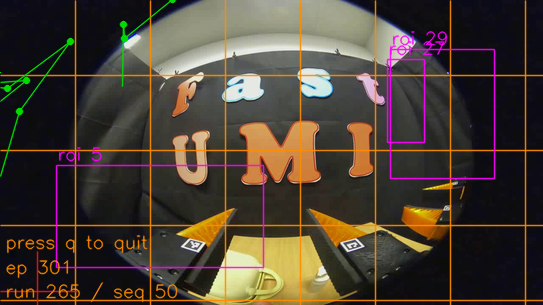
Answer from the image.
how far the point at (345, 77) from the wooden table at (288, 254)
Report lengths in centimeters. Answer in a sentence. That's roughly 117.2 centimeters.
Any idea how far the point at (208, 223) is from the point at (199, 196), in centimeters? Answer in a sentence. It's about 68.3 centimeters.
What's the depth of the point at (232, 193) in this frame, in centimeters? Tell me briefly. Around 63.6 centimeters.
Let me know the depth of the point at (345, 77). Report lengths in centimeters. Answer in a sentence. Its depth is about 62.2 centimeters.
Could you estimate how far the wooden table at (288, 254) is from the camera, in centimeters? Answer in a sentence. The wooden table at (288, 254) sits about 48.5 centimeters away.
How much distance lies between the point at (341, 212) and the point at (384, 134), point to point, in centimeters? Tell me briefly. ~58.4 centimeters
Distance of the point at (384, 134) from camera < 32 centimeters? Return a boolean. False
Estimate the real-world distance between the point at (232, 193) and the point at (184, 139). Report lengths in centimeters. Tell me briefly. Close to 43.8 centimeters.
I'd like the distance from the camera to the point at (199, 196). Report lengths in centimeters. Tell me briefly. Close to 64.9 centimeters.
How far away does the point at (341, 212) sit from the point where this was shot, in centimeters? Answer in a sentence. I'd say 60.5 centimeters.
